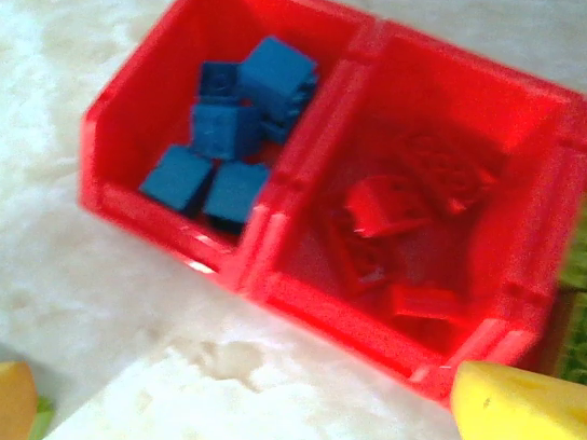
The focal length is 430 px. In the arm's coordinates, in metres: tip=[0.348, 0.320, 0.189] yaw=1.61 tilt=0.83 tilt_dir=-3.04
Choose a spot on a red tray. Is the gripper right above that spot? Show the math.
Red tray: at (155, 230)
Going straight down, the gripper lands at: (263, 387)
Error right in the image ≈ -0.063 m
Error up in the image ≈ 0.091 m
Image right, in the arm's axes = (cos(yaw), sin(yaw)) = (cos(1.61), sin(1.61)) = (-0.039, 0.999)
Image up, in the arm's axes = (-sin(yaw), cos(yaw)) = (-0.999, -0.039)
Move = error right × image right + error up × image up = -0.063 × (-0.039, 0.999) + 0.091 × (-0.999, -0.039) = (-0.088, -0.066) m
New position = tip + move = (0.348, 0.320) + (-0.088, -0.066) = (0.260, 0.254) m
Distance to move = √((-0.088)² + (-0.066)²) = 0.110 m
Lined up (within 0.02 m)? 0.110 ≥ 0.02, so no
